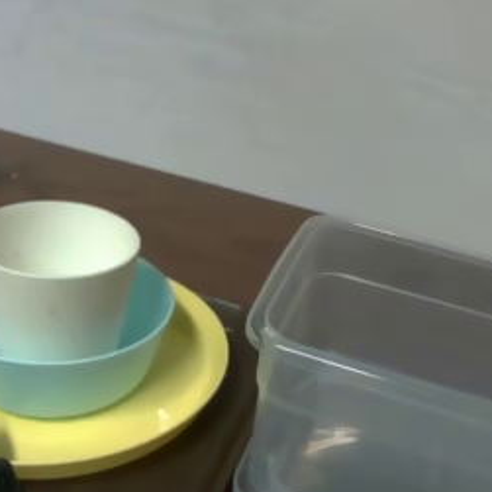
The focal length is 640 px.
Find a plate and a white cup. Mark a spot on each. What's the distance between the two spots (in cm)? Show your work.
Plate: pixel (73, 445), depth ≈ 30.8 cm
White cup: pixel (51, 249), depth ≈ 32.4 cm
Difference in the image plane ≈ 9.8 cm
Depth difference = 32.4 - 30.8 = 1.6 cm
Distance = √(difference in the image plane² + depth difference²) = √(9.8² + 1.6²) = 9.9 cm
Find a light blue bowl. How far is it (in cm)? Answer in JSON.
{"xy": [34, 389], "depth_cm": 30.0}
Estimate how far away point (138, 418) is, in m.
0.332
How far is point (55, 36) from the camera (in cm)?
60.0
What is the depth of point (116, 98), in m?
0.616
